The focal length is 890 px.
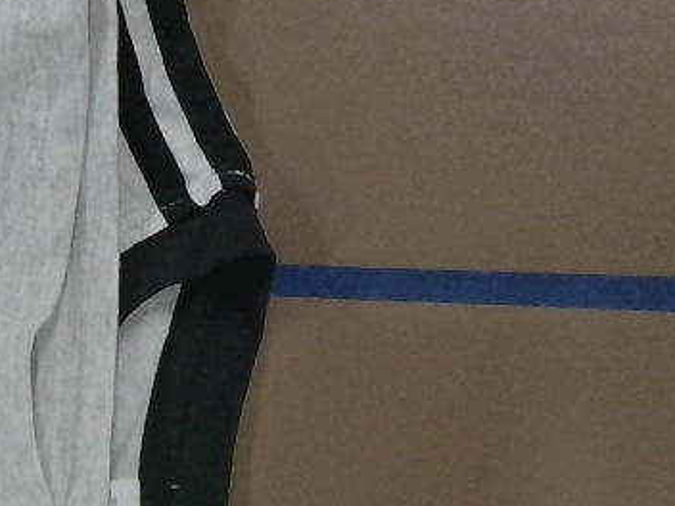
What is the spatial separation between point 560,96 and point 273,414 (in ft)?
0.414

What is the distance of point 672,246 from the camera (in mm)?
258

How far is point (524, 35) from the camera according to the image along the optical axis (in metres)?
0.264

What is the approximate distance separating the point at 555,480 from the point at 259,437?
0.283ft

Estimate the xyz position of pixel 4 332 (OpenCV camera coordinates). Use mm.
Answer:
(-104, 25, 272)

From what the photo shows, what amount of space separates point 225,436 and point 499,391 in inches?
3.24

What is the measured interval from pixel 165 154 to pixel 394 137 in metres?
0.069

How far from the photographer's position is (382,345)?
10.42 inches

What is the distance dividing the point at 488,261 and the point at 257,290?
0.223ft

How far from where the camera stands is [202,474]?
0.267 m

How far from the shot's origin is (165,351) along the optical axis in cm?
26.9

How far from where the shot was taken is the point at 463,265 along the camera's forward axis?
0.263 meters

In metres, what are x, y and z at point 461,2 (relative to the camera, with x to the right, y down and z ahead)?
(0.036, -0.074, 0.266)

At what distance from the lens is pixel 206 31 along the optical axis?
0.273 meters

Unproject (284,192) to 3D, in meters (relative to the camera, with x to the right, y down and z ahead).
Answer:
(-0.016, -0.018, 0.269)

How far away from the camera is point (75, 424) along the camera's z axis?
271 mm

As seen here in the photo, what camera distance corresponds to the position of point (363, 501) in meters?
0.264

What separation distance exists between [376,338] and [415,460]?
0.123 feet
